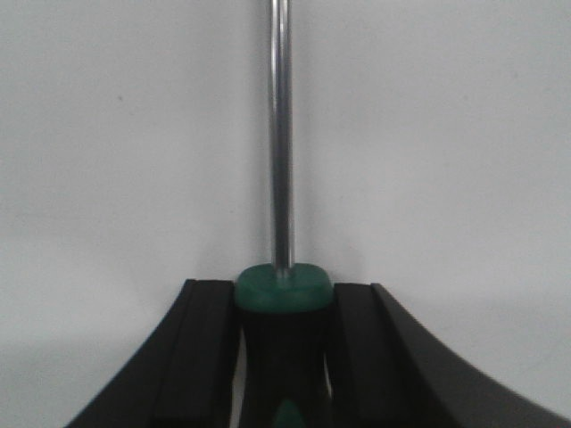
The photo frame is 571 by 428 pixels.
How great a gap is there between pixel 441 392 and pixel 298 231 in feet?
0.200

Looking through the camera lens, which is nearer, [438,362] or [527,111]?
[438,362]

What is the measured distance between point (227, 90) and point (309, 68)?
0.072 feet

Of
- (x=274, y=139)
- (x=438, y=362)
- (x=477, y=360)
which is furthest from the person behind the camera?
(x=477, y=360)

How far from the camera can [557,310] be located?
0.439 ft

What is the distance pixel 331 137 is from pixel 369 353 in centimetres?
5.6

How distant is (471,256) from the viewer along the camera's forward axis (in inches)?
5.05

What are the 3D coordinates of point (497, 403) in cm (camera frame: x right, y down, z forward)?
(3.2, 3.2, 6.9)

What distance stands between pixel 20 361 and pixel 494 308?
0.136m

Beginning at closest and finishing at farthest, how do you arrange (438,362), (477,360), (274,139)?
(438,362) → (274,139) → (477,360)

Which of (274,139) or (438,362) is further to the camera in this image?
(274,139)

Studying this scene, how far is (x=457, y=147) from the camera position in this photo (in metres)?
0.122

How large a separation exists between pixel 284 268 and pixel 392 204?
3.7 centimetres

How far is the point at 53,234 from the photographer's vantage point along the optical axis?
0.117 meters

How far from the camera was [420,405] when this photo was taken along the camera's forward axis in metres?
0.073

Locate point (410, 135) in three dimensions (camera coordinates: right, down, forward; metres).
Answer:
(0.034, -0.017, 0.121)

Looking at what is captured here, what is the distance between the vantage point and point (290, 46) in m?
0.108

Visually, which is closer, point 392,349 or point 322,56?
point 392,349

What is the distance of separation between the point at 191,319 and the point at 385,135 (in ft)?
0.226

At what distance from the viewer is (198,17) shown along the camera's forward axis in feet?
0.364

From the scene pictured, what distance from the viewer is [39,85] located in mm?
111

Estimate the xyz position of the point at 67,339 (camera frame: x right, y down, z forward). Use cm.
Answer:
(-6.0, 3.9, 12.3)

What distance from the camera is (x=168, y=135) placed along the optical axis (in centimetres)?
11.5
